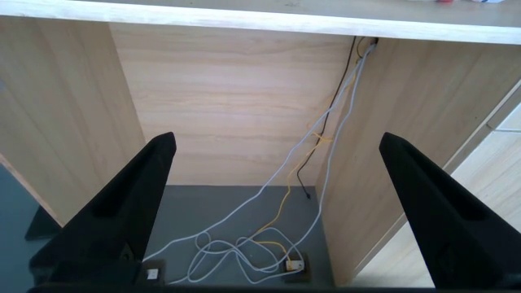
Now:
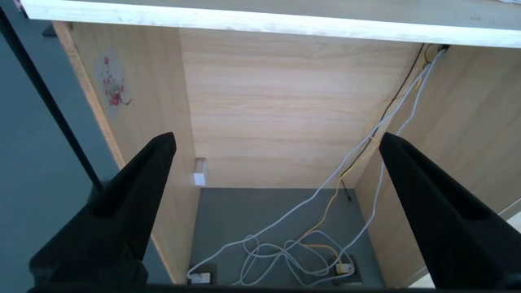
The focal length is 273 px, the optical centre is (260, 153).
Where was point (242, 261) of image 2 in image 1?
[192, 256]
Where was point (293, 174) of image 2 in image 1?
[251, 171]
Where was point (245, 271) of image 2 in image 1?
[193, 267]
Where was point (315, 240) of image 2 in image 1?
[268, 237]
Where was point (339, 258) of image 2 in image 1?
[288, 254]
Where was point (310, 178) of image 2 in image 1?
[269, 176]
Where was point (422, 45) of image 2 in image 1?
[354, 40]
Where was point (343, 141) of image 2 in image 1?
[294, 138]
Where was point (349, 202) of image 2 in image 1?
[308, 199]
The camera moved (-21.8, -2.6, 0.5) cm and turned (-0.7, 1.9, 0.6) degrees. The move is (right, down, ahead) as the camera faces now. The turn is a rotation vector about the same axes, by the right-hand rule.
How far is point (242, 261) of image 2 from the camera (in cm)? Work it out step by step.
In image 1: (192, 256)
Lens distortion: small
Corrected for the turn = (192, 256) rotated by (0.7, -1.9, -0.6) degrees = (184, 254)
Disparity in x = 184 - 242 = -58 px
Pixels from centre = 184 - 260 = -76 px
Depth = (focal length * move right - pixels from centre * move ahead) / disparity = (273 * (-21.8) - (-76) * 0.5) / (-58) = (-5951.4 - (-38)) / (-58) = -5913.4 / (-58) = 102.0 cm
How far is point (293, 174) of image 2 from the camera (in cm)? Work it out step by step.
In image 1: (251, 171)
Lens distortion: small
Corrected for the turn = (251, 171) rotated by (0.7, -1.9, -0.6) degrees = (242, 168)
Disparity in x = 242 - 293 = -51 px
Pixels from centre = 242 - 260 = -18 px
Depth = (focal length * move right - pixels from centre * move ahead) / disparity = (273 * (-21.8) - (-18) * 0.5) / (-51) = (-5951.4 - (-9)) / (-51) = -5942.4 / (-51) = 116.5 cm
